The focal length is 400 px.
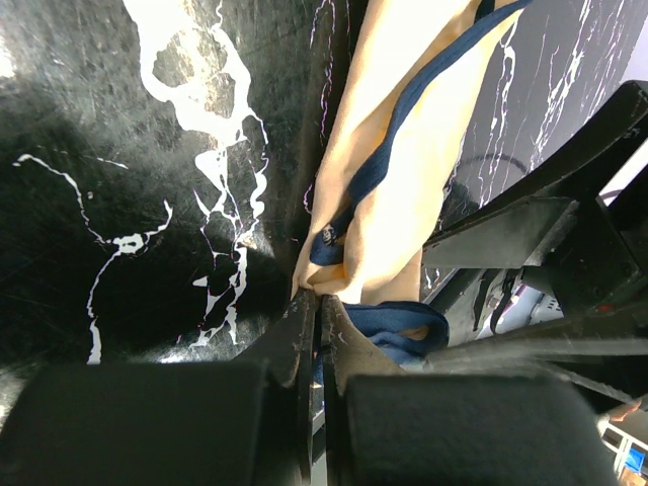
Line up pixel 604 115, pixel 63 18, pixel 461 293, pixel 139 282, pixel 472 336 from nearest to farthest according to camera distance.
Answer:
pixel 63 18 → pixel 139 282 → pixel 604 115 → pixel 461 293 → pixel 472 336

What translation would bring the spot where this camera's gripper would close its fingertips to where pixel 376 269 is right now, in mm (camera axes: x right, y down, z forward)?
(23, -10, 14)

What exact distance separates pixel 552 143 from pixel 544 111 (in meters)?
0.067

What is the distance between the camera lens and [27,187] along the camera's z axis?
0.071 m

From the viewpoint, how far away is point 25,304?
0.259 ft

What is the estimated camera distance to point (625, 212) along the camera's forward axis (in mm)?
173

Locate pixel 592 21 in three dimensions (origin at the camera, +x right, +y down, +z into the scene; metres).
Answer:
(0.203, -0.171, 0.296)

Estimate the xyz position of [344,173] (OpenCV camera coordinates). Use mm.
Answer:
(6, -24, 130)

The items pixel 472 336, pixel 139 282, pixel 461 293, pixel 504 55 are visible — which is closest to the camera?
pixel 139 282

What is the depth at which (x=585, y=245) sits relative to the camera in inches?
7.33

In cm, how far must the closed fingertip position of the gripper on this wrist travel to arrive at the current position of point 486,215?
9.2

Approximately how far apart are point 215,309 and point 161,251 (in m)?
0.029

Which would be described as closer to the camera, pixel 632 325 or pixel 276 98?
pixel 276 98

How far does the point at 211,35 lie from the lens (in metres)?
0.085

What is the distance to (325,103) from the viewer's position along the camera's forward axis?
120mm

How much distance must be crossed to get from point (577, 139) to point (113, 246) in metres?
0.181

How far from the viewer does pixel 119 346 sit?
10.0cm

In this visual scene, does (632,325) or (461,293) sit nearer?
(632,325)

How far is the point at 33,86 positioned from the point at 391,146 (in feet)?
0.317

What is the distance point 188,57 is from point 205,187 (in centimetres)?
3.0

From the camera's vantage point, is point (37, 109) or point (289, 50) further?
point (289, 50)

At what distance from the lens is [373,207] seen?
0.444 ft

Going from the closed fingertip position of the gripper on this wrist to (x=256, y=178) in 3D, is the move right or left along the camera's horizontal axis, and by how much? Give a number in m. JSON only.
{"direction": "left", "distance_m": 0.018}

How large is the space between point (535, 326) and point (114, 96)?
0.156 m

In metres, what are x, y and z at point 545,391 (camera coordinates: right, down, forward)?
(0.018, 0.012, 0.033)

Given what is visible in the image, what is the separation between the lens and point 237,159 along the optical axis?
10.4 centimetres

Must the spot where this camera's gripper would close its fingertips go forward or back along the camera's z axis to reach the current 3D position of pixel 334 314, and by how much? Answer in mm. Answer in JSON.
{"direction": "back", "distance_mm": 32}
